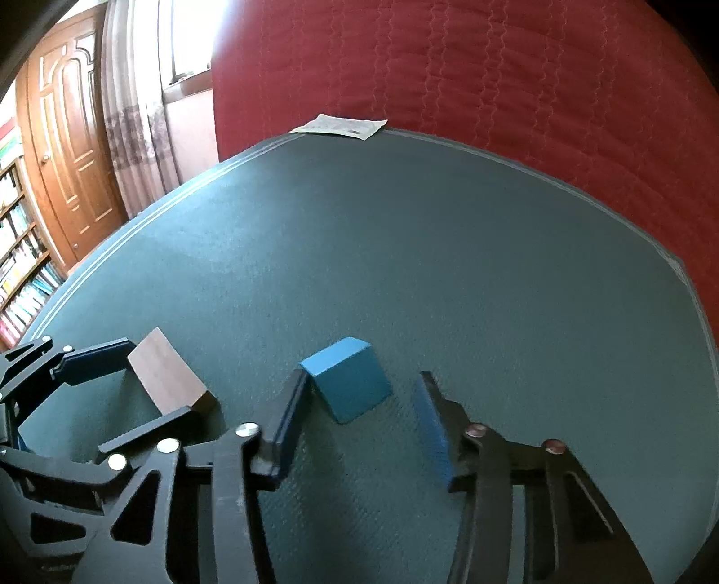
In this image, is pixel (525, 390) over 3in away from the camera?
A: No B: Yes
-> B
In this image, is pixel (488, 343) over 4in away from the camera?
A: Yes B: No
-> A
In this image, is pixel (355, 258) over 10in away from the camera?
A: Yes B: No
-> B
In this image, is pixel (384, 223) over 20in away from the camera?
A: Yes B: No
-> B
